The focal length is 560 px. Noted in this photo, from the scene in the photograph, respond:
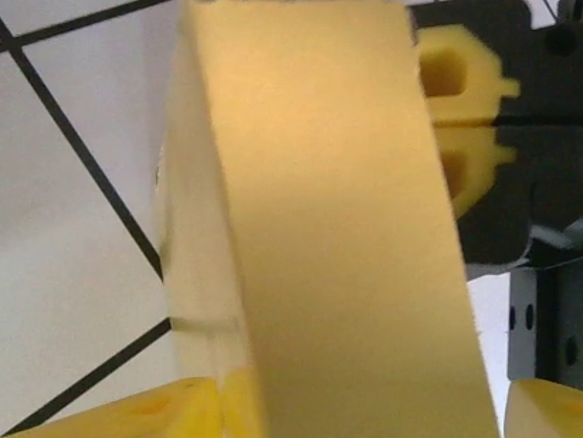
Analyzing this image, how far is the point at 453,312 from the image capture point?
7.3cm

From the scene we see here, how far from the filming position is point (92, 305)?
0.177m

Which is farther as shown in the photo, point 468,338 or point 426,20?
point 426,20

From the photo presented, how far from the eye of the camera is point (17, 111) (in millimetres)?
179

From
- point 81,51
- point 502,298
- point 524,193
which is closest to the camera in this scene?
point 524,193

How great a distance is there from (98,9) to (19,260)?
0.089 m

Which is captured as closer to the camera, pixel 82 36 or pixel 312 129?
pixel 312 129

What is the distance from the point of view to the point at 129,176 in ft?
0.627

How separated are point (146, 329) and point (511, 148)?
129 mm

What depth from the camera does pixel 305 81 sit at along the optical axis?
0.232 feet

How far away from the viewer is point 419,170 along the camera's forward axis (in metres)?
0.072

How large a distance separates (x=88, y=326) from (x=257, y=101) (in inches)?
5.06

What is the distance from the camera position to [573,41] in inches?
4.16

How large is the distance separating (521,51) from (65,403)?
0.499ft

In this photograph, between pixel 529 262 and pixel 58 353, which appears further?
pixel 58 353

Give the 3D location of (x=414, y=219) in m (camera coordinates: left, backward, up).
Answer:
(-0.016, -0.072, 0.000)

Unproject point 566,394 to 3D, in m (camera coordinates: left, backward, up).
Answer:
(-0.041, -0.080, -0.026)

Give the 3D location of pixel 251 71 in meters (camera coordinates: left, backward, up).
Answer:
(0.005, -0.071, 0.018)

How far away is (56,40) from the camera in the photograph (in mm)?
189

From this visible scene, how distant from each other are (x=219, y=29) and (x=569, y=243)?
0.235ft

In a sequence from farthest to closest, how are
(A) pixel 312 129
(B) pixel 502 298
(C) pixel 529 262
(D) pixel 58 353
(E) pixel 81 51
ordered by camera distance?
(B) pixel 502 298 > (E) pixel 81 51 > (D) pixel 58 353 > (C) pixel 529 262 > (A) pixel 312 129

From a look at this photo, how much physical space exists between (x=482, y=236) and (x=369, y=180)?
3.7 cm

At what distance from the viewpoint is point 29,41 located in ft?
0.608
